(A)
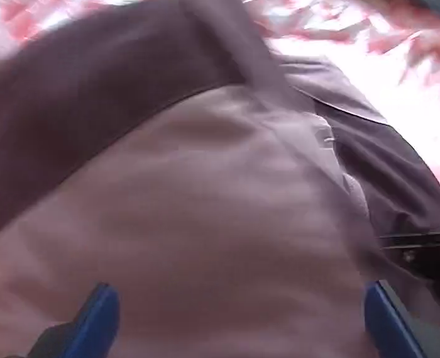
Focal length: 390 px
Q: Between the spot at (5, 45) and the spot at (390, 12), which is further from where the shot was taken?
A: Seen from the camera, of the spot at (390, 12) and the spot at (5, 45) the further one is the spot at (390, 12).
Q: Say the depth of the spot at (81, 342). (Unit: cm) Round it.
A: The estimated depth of the spot at (81, 342) from the camera is 8 centimetres.
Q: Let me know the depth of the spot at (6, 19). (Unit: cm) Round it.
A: In camera coordinates, the spot at (6, 19) has a depth of 55 centimetres.
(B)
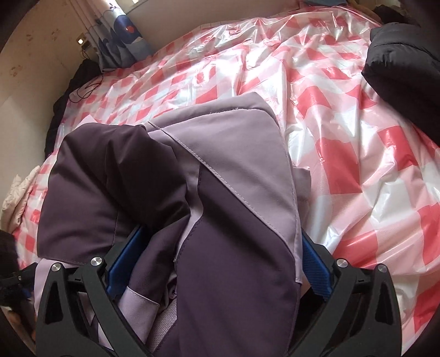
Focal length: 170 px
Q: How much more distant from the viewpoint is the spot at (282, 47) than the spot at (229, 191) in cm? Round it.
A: The spot at (282, 47) is more remote from the camera than the spot at (229, 191) by 21 centimetres.
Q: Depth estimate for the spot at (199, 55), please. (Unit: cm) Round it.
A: The camera's distance to the spot at (199, 55) comes out to 49 centimetres.
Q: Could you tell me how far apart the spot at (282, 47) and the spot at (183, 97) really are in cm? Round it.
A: Going straight from the spot at (282, 47) to the spot at (183, 97) covers 29 centimetres.
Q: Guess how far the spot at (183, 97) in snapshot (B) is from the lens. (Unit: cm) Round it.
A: From the look of it, the spot at (183, 97) in snapshot (B) is 36 centimetres from the camera.
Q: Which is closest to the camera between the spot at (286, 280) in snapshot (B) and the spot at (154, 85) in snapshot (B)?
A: Comparing how far the spot at (286, 280) in snapshot (B) and the spot at (154, 85) in snapshot (B) are from the camera, the nearer is the spot at (286, 280) in snapshot (B).
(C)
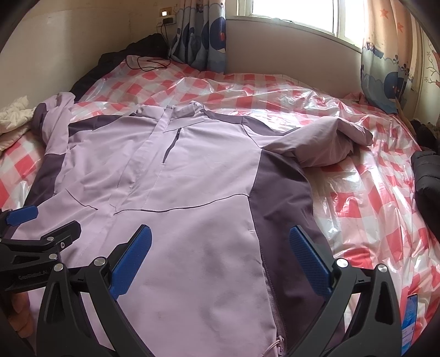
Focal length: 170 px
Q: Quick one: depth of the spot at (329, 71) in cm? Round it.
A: The camera sees the spot at (329, 71) at a depth of 75 centimetres.
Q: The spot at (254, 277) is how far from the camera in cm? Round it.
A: The depth at the spot at (254, 277) is 14 centimetres.
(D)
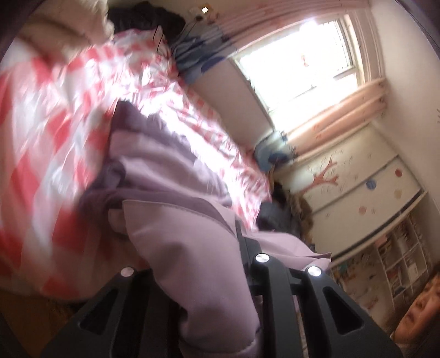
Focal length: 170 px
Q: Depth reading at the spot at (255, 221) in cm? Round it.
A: In this image, the depth of the spot at (255, 221) is roughly 104 centimetres.
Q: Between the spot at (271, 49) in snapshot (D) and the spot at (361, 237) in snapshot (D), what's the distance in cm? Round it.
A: A string stretched from the spot at (271, 49) in snapshot (D) to the spot at (361, 237) in snapshot (D) would measure 207 centimetres.
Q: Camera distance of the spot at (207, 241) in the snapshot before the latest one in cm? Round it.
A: The distance from the camera to the spot at (207, 241) in the snapshot before the latest one is 16 centimetres.
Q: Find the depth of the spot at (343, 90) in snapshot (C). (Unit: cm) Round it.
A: In camera coordinates, the spot at (343, 90) in snapshot (C) has a depth of 80 centimetres.
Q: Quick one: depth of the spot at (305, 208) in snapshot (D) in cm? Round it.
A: The range from the camera to the spot at (305, 208) in snapshot (D) is 173 centimetres.
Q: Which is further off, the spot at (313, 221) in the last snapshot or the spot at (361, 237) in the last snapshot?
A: Between the spot at (313, 221) in the last snapshot and the spot at (361, 237) in the last snapshot, the one lying at greater depth is the spot at (313, 221) in the last snapshot.
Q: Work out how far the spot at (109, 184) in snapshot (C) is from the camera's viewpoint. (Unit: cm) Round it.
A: The distance between the lens and the spot at (109, 184) in snapshot (C) is 24 centimetres.
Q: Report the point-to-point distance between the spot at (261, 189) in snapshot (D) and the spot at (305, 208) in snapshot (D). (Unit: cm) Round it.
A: The distance from the spot at (261, 189) in snapshot (D) to the spot at (305, 208) in snapshot (D) is 71 centimetres.
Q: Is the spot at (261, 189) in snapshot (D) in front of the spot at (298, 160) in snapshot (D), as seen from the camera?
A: yes
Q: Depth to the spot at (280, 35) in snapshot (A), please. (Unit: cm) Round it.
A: The estimated depth of the spot at (280, 35) in snapshot (A) from the camera is 78 centimetres.
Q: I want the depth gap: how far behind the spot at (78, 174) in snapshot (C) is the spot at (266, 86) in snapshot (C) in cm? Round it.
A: The depth gap between the spot at (78, 174) in snapshot (C) and the farther spot at (266, 86) in snapshot (C) is 45 centimetres.
